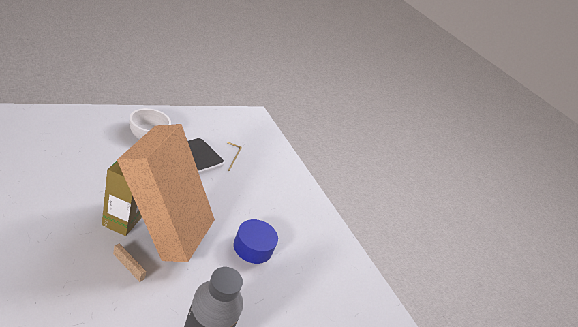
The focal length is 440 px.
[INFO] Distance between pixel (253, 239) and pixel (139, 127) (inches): 10.3
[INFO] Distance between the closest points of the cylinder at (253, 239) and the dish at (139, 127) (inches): 8.2
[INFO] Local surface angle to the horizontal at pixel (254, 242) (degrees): 0
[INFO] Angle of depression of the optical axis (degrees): 35
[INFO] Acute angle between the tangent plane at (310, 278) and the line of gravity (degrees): 90
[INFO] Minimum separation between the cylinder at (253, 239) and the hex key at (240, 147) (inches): 5.0
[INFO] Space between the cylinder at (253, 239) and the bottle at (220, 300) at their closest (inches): 4.0
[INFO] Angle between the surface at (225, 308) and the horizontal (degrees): 62
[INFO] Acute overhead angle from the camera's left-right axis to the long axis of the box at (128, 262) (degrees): 39
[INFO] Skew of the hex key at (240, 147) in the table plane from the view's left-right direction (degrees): 79
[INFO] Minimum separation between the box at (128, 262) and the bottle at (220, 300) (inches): 3.0
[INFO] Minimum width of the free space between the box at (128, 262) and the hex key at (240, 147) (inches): 9.0
